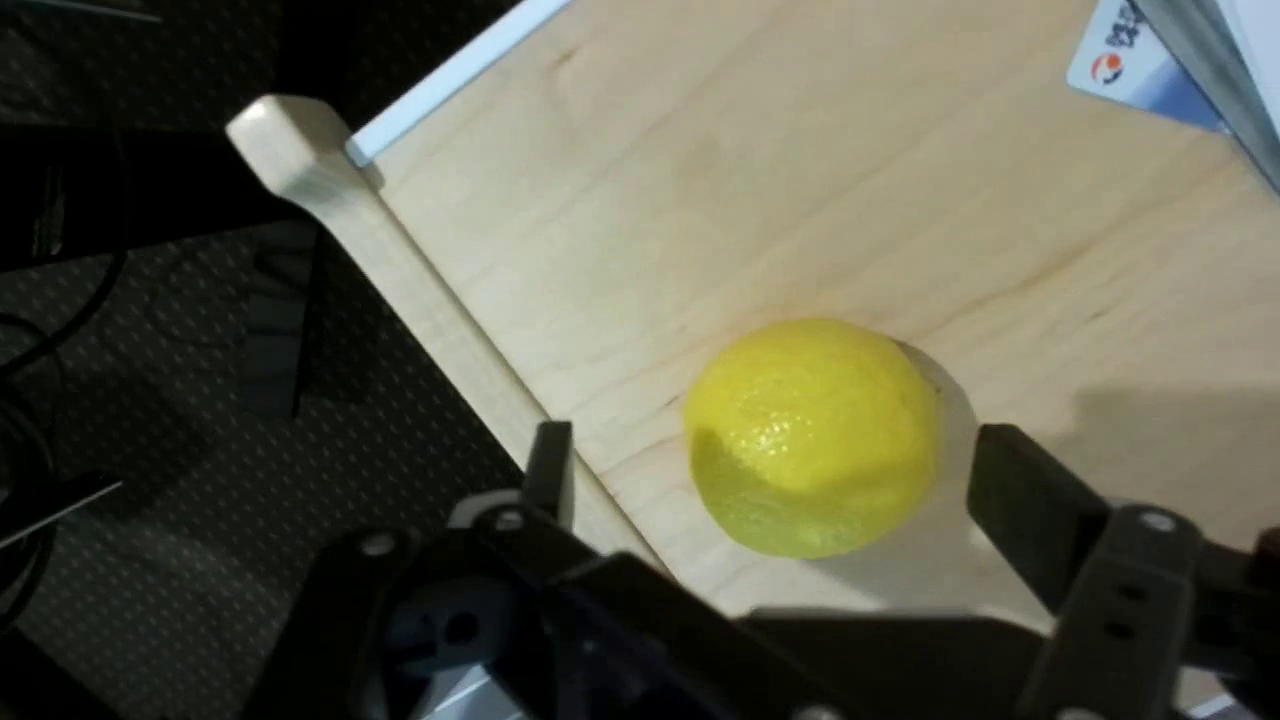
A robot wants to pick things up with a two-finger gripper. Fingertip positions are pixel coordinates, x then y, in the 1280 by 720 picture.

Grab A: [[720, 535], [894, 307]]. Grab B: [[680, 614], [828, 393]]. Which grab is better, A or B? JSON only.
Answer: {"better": "A", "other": "finger_hits_object"}

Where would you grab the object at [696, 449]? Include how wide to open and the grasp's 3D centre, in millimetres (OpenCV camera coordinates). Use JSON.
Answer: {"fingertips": [[690, 501], [932, 352]], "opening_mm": 86, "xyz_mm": [49, 20, 223]}

